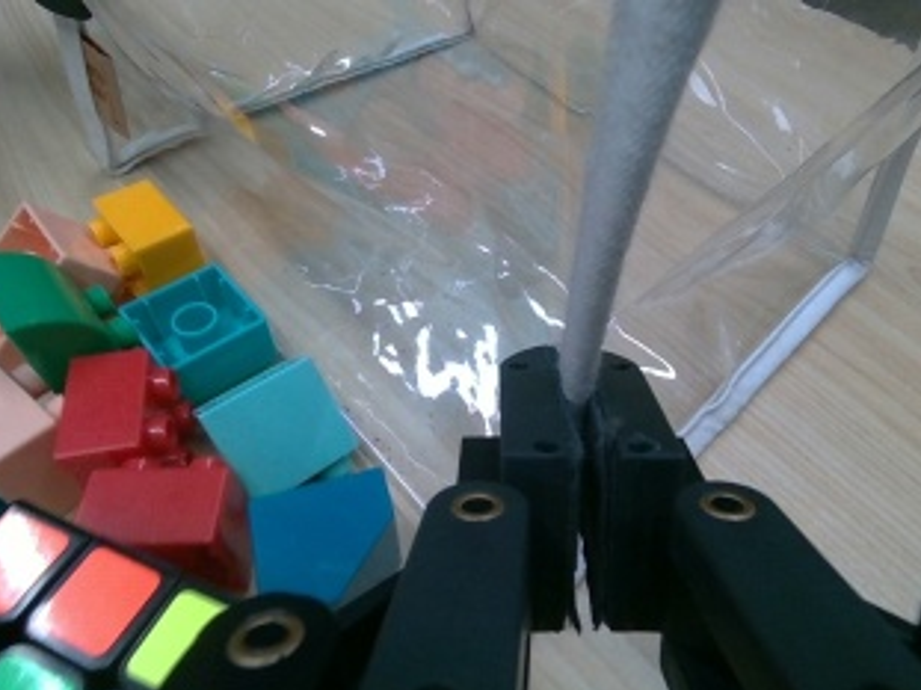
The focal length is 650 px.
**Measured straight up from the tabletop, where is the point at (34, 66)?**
about 0.0 cm

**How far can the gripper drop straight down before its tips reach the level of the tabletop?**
about 7.9 cm

